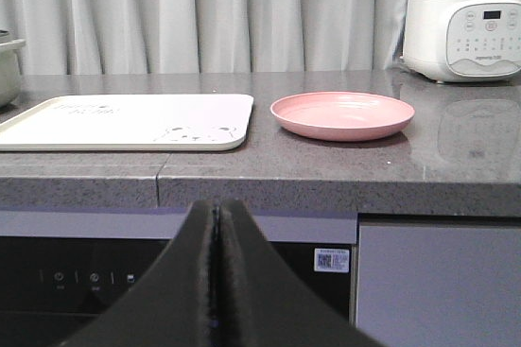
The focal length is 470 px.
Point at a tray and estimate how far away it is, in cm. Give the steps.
Position in the image: (87, 122)
Opposite edges: (0, 124), (248, 121)
Size in the image = √((248 - 0)² + (124 - 121)²) = 248 px
Real size ≈ 37.2 cm
Depth = focal length × real size / size in the image = 470 × 37.2 / 248 = 70.5 cm
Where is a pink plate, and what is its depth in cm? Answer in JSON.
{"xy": [326, 115], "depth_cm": 71.1}
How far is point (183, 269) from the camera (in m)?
0.083
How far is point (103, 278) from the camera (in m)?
0.594
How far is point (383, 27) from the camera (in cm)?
107.5
